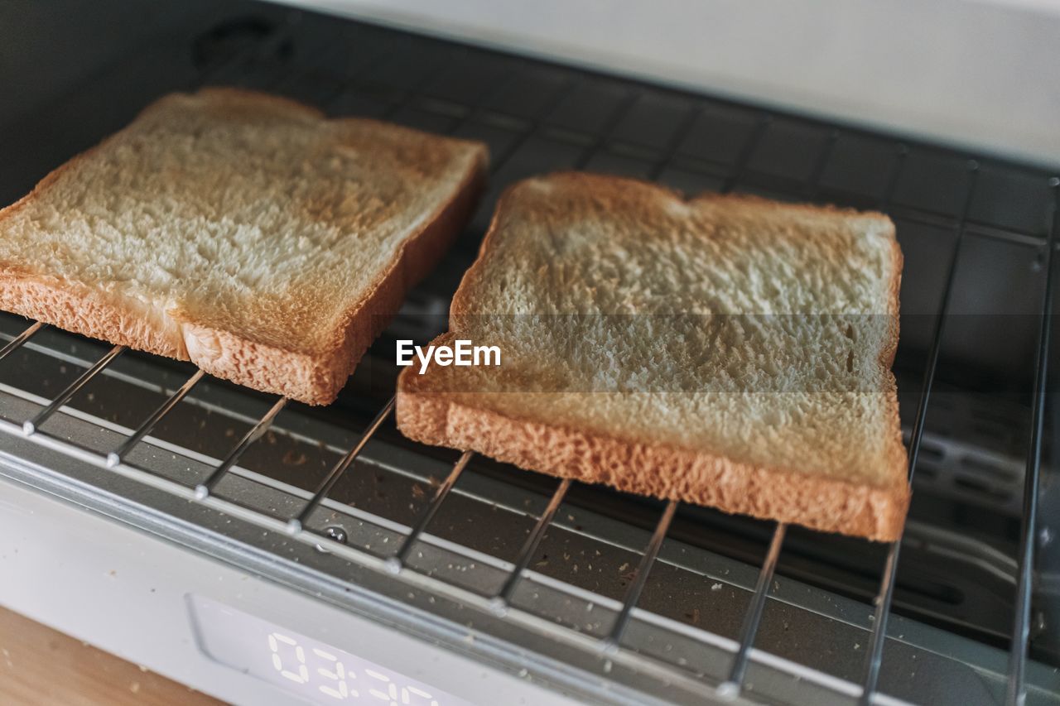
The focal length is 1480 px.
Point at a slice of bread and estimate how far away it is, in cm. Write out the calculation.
Position in the image: (681, 351)
Endpoints: (451, 313), (893, 389)
Size in pixels = sqrt((893 - 451)^2 + (389 - 313)^2) = 448 px
Real size ≈ 11.3 cm
Distance = focal length * real size / size in pixels = 1480 * 11.3 / 448 = 37.3 cm
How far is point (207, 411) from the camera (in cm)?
38.7
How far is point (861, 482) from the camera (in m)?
0.339
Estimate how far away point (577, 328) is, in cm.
38.1
